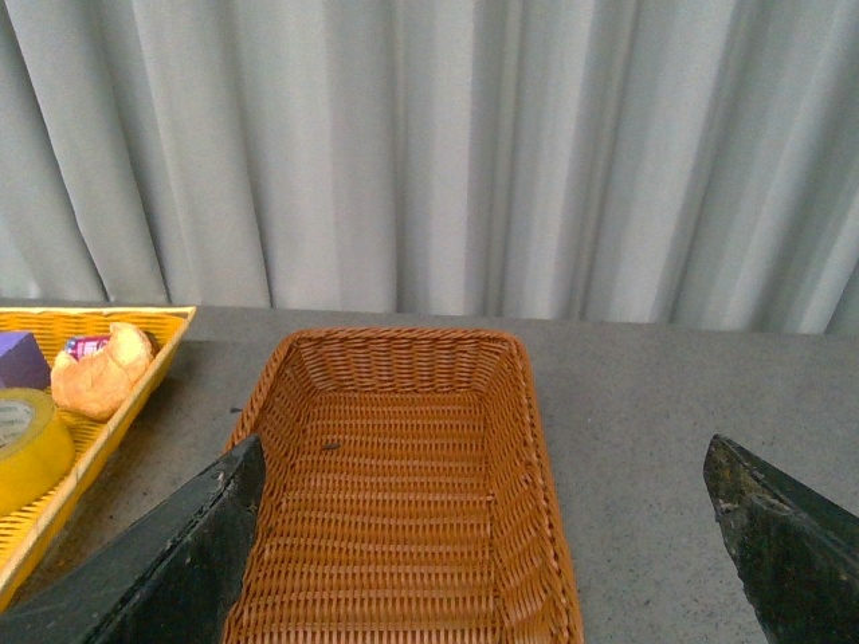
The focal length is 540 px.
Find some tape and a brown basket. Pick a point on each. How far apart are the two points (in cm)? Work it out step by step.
Tape: pixel (36, 448), depth ≈ 42.9 cm
Brown basket: pixel (410, 526), depth ≈ 40.7 cm
Offset across the image ≈ 30.8 cm
Depth offset = 42.9 − 40.7 = 2.2 cm
Total distance = √(offset across the image² + depth offset²) = √(30.8² + 2.2²) = 30.9 cm
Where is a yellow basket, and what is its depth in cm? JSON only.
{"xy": [22, 553], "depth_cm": 32.9}
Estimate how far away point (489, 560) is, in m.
0.38
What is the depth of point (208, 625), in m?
0.08
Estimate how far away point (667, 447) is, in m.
0.50
